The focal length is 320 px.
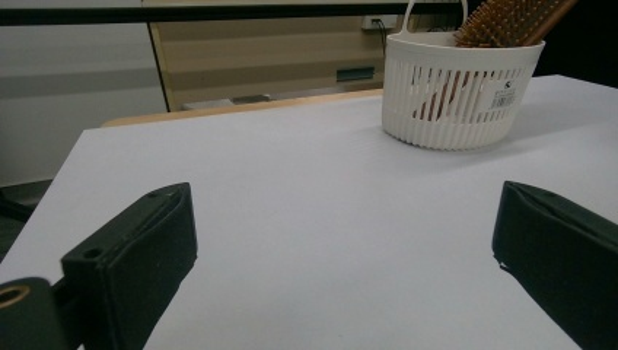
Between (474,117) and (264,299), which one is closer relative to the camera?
(264,299)

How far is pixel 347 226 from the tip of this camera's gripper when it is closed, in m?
0.118

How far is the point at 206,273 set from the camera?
0.189 meters

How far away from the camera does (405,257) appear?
20.0cm

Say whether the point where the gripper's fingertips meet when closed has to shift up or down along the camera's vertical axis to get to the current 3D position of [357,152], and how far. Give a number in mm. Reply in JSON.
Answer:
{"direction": "up", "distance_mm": 31}

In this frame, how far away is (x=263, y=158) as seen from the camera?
317mm

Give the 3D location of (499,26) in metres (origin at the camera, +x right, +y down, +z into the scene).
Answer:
(0.198, -0.154, 0.327)

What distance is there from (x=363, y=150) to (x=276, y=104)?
0.214 m

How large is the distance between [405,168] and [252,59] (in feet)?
4.116

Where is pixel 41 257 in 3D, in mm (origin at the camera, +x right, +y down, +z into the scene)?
(-170, 52, 199)

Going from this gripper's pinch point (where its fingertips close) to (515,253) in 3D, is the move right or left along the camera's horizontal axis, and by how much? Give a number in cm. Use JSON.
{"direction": "right", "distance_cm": 4.5}

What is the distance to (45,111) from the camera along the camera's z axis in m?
1.172

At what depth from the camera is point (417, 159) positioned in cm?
31.3

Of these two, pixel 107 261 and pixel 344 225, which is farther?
pixel 344 225

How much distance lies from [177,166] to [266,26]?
1.213 metres

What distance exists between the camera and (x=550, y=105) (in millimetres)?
459

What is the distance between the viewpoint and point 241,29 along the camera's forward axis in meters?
1.310

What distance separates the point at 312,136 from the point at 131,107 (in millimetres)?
1193

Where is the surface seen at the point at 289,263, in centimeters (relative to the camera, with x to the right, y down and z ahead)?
(-1.3, 5.5, 19.6)

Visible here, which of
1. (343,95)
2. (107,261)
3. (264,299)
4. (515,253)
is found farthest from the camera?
(343,95)

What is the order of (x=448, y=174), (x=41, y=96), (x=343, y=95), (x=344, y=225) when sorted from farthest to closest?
(x=41, y=96)
(x=343, y=95)
(x=448, y=174)
(x=344, y=225)

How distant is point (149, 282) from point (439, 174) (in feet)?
0.887

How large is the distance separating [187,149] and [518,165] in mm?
332

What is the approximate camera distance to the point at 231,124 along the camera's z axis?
1.287 feet

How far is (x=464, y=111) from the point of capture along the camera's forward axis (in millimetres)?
302

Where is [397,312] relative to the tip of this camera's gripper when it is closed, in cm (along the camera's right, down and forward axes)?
(3.7, 6.5, 5.2)

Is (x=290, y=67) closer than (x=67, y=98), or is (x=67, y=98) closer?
(x=67, y=98)
